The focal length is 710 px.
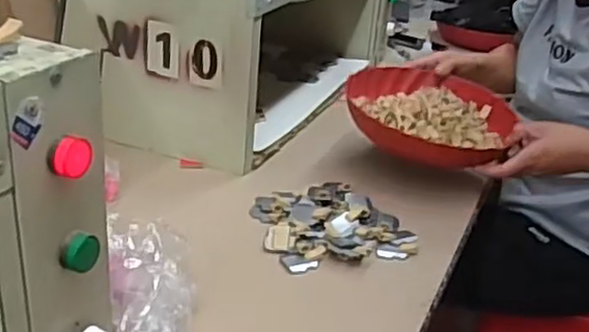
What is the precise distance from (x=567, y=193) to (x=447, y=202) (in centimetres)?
19.6

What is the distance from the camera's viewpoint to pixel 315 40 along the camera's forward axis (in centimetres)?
142.3

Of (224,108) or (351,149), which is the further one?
(351,149)

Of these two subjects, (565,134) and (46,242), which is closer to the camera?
(46,242)

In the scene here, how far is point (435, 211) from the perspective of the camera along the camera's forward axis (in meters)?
1.03

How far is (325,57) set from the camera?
1.43 meters

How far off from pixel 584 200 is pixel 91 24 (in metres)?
0.75

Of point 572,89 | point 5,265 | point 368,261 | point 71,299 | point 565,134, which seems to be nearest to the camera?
point 5,265

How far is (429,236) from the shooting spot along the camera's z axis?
1020 millimetres

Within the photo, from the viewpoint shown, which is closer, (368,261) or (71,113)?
(71,113)

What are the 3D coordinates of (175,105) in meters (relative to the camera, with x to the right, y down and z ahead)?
(-0.161, -0.082, 0.978)

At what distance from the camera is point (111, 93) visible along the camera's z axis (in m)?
1.01

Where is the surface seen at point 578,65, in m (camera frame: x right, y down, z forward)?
(0.408, -0.144, 1.020)

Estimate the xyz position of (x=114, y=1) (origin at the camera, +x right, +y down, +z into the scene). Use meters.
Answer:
(-0.235, -0.215, 0.946)

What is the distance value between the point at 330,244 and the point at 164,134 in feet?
1.10

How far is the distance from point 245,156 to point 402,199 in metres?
0.25

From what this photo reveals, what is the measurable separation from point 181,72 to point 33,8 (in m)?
0.20

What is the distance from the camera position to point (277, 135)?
1.07 metres

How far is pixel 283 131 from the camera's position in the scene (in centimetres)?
108.4

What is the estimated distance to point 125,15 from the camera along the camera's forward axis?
37.37 inches

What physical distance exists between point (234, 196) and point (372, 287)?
227mm

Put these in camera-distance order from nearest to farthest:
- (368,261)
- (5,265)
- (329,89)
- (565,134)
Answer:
1. (5,265)
2. (368,261)
3. (565,134)
4. (329,89)

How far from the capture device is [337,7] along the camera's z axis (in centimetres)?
139.9
